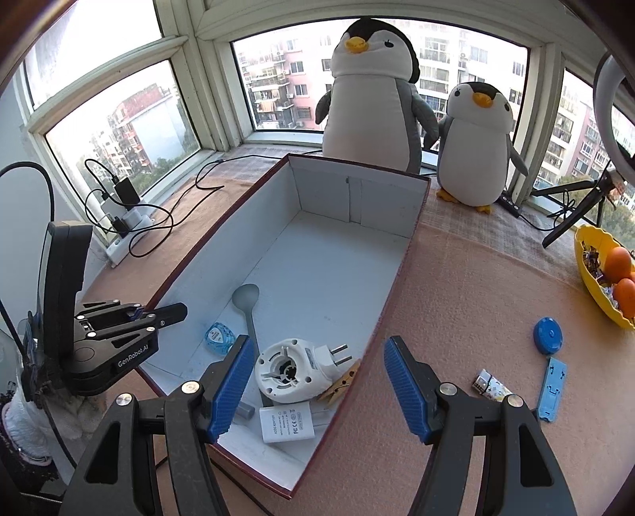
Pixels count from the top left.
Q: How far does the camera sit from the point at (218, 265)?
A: Close to 0.26 m.
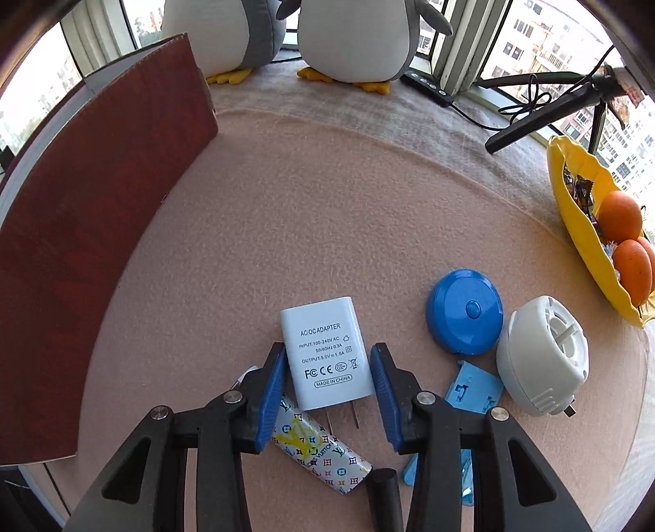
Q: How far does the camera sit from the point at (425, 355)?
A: Close to 0.13 m.
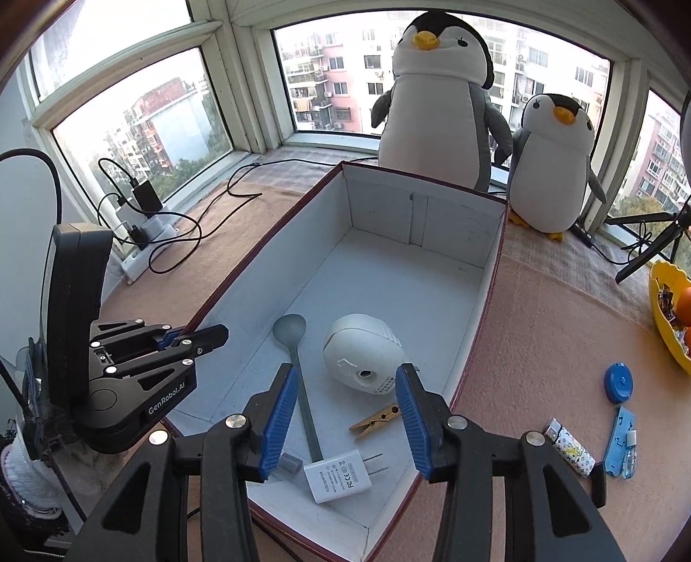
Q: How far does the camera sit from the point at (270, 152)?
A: Close to 0.59 m.
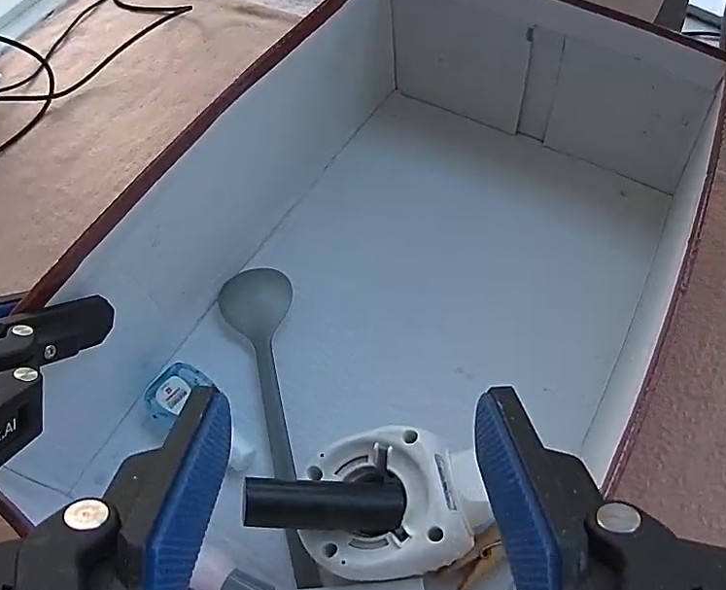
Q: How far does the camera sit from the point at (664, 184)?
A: Close to 0.30 m.
